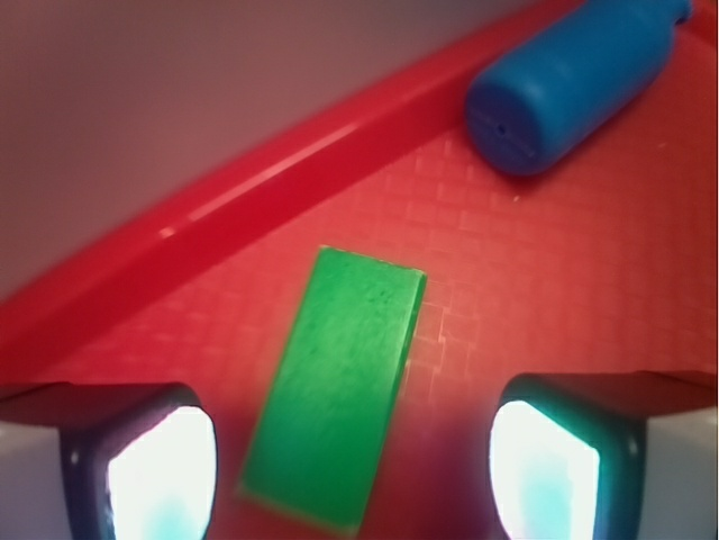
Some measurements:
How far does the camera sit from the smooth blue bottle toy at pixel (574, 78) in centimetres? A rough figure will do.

11 centimeters, roughly.

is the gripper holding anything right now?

no, nothing

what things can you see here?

green block, blue bottle-shaped object, red tray, gripper fingers

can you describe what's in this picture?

a wrist camera view looks down at a red textured tray with a green rectangular block and a blue bottle-shaped object on it, with the gripper's two fingers at the bottom.

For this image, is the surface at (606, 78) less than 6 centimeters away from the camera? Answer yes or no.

No

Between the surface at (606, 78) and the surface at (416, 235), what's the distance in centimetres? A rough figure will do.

Around 8 centimeters, point to point.

